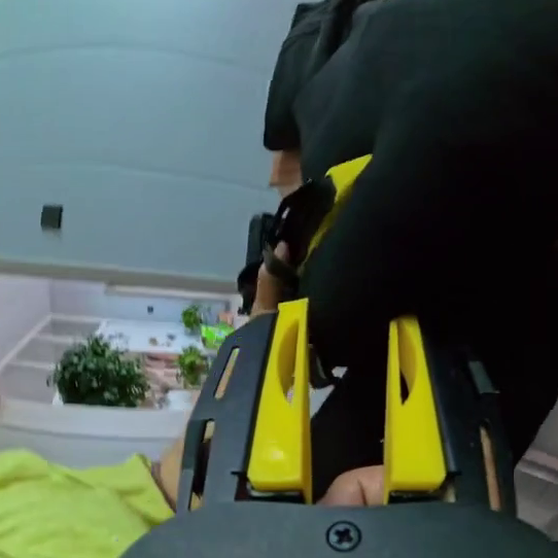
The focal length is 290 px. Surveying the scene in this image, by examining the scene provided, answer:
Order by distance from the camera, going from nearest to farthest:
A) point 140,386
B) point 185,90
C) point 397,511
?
point 397,511, point 185,90, point 140,386

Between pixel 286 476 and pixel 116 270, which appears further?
pixel 116 270

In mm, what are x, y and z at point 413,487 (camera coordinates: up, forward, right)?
(-47, 49, 28)

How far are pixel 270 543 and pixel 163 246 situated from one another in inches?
51.96

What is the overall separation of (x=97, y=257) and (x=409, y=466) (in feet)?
4.545

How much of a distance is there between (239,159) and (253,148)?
0.079 m

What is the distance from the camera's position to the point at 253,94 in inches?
46.11

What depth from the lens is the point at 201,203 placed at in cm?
124.6

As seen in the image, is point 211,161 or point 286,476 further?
point 211,161

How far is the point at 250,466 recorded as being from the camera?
0.200 feet

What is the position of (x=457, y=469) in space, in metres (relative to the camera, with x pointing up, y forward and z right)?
(-0.044, 0.048, 0.039)

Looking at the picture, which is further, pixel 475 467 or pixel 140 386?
pixel 140 386

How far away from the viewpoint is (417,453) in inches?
2.15

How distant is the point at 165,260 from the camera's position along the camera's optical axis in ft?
4.139

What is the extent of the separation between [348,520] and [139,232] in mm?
1333

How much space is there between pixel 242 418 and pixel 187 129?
4.340 feet

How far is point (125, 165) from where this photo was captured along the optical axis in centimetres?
110.8

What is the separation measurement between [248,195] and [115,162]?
598 mm

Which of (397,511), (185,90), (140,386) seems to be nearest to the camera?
(397,511)

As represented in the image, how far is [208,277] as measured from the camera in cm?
134.0

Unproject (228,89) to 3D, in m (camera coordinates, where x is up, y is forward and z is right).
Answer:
(0.823, 1.140, -0.260)

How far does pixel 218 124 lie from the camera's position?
3.846 ft

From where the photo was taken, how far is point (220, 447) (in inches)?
2.62
